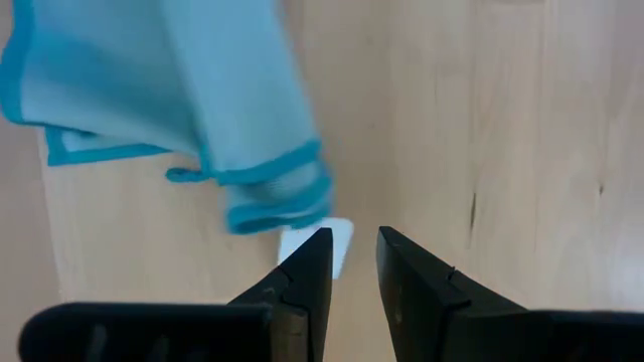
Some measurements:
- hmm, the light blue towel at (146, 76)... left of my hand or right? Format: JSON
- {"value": "left"}
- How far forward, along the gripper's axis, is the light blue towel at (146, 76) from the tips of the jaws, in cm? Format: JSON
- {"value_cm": 7.1}
